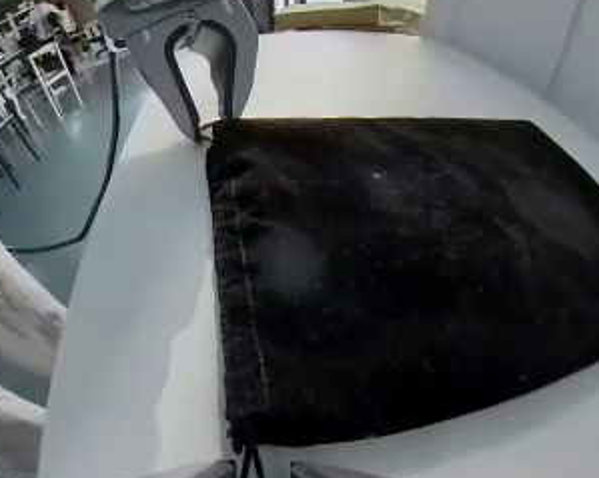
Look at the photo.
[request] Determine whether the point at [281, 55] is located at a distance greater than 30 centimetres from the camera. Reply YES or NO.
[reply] YES.
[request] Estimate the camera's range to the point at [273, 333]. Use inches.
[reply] Roughly 5 inches.
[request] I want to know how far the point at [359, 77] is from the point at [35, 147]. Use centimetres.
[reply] Roughly 315 centimetres.
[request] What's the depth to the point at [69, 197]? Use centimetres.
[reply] Roughly 163 centimetres.
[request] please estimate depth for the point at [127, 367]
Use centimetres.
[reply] Roughly 12 centimetres.
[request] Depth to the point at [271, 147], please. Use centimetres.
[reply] Roughly 23 centimetres.
